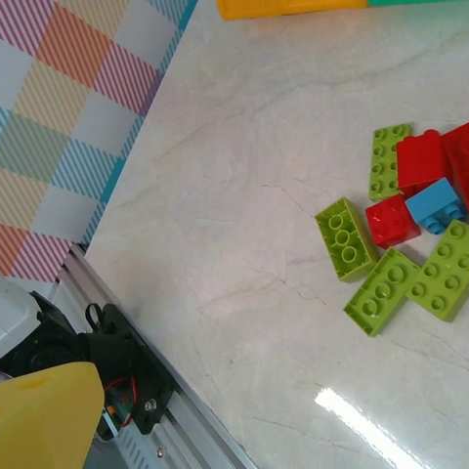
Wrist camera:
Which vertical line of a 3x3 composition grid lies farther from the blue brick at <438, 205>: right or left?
left

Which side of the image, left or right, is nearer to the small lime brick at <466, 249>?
right

